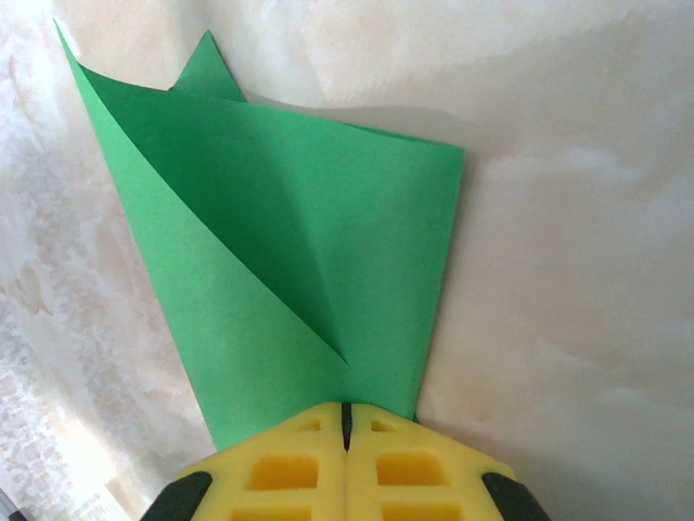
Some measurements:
how far away is the spot at x=39, y=83 from the camera in this shot
142 mm
Between the spot at x=230, y=378 and the spot at x=629, y=227, which is further from where the shot was taken?
The spot at x=230, y=378
From where the camera is, is the spot at x=78, y=386 the more distant one compared to the spot at x=172, y=408? Reply YES or NO.
YES
How far is the spot at x=259, y=364 to the spot at x=172, y=408?
78 mm
How much is the distance from the spot at x=78, y=386 to the spot at x=230, y=378?
161 mm
So how far away from us is the spot at x=105, y=283 in this picture?
156 mm
What's the spatial distance between the spot at x=629, y=227 and the spot at x=105, y=283?
162 mm
